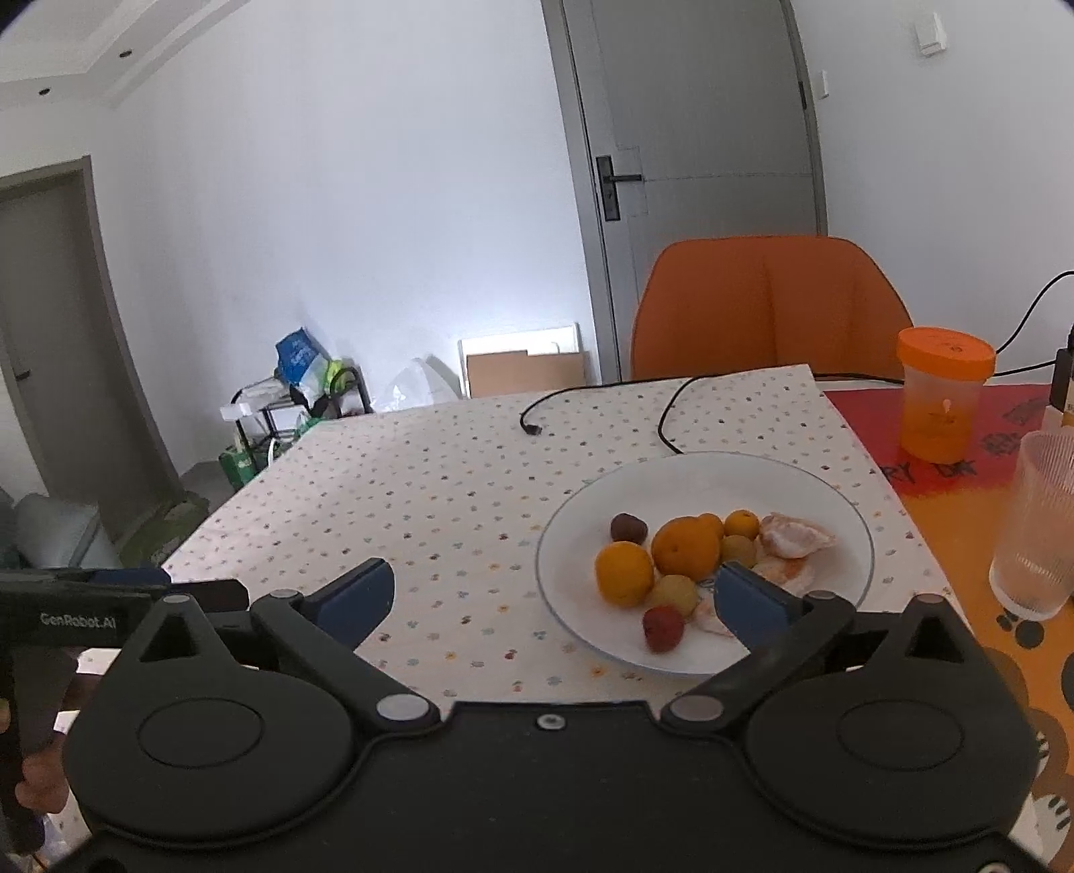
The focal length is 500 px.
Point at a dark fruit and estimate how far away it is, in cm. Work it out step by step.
Location: (662, 626)
Edges: (644, 633), (684, 624)
Apparent size = √((684 - 644)² + (633 - 624)²) = 41 px
True size ≈ 2.2 cm
Depth = focal length × true size / apparent size = 500 × 2.2 / 41 = 26.8 cm
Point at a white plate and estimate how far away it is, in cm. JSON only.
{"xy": [695, 483], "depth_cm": 36.5}
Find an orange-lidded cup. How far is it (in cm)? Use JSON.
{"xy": [948, 364], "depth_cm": 31.6}
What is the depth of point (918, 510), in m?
0.319
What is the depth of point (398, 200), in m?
1.676
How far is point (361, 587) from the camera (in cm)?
10.9
